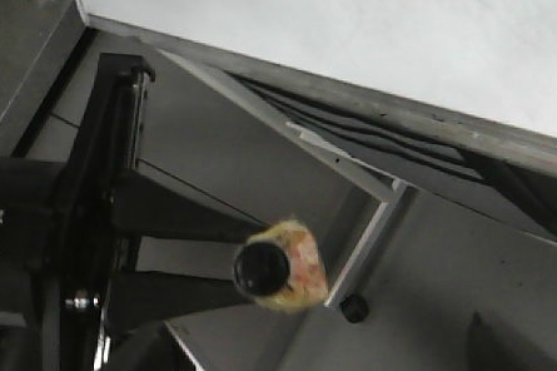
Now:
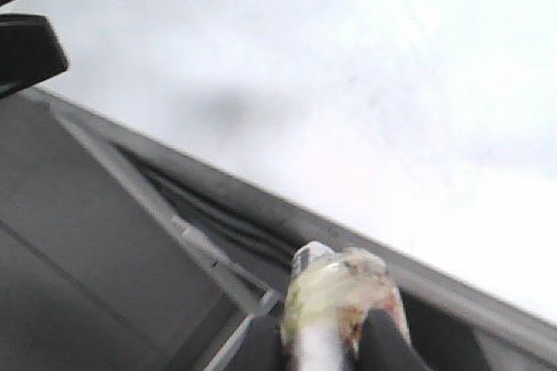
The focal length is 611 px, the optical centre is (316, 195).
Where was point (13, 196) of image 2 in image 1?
hidden
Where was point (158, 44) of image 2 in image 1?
out of view
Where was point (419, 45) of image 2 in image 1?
out of view
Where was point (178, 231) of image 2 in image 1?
[294, 134]
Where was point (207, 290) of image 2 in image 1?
[334, 188]
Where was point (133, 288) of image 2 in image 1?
[264, 198]
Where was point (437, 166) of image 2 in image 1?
[550, 17]
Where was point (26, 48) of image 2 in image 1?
moved
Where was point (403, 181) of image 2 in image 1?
[511, 43]
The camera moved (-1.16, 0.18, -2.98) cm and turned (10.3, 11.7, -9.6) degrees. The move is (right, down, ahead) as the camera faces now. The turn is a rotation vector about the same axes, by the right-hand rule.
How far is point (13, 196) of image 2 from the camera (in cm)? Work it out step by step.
In image 1: hidden, so can't triangulate
Depth ≈ 103.5 cm
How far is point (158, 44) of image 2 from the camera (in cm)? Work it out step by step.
In image 1: out of view, so can't triangulate
Depth ≈ 47.3 cm
